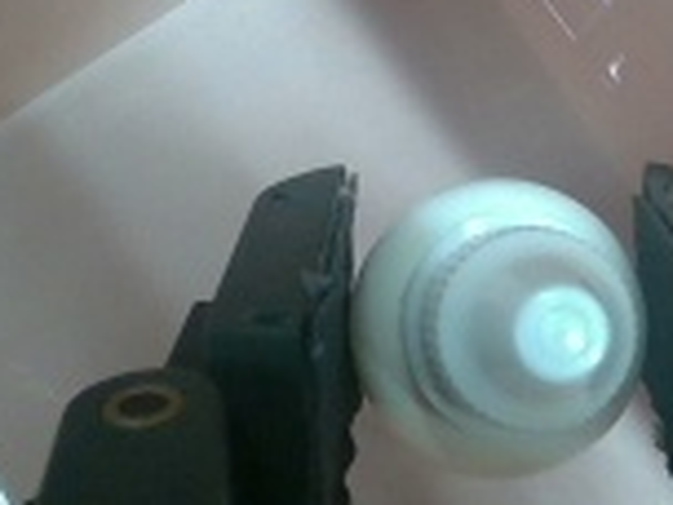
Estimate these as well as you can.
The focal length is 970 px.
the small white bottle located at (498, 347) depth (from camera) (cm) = 8
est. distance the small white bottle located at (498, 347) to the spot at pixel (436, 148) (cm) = 7
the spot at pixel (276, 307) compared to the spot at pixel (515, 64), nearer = spot at pixel (276, 307)
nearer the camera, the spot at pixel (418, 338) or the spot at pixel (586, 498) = spot at pixel (418, 338)
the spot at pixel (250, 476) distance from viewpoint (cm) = 8
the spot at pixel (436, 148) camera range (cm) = 15
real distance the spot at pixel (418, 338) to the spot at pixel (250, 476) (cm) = 2
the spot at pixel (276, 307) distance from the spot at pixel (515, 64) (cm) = 8
